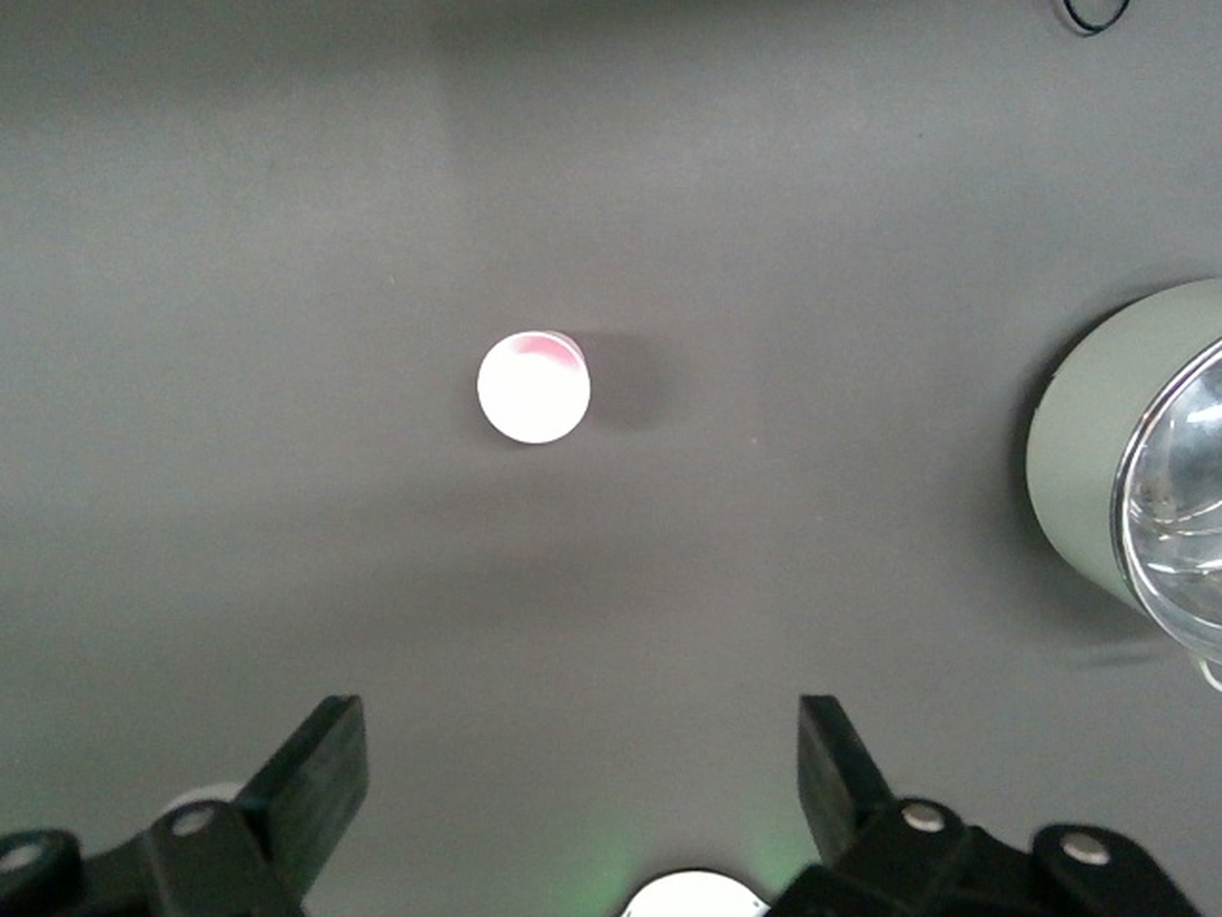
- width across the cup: 7.7cm
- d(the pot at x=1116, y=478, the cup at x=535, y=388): 38.4cm
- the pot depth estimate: 47.0cm
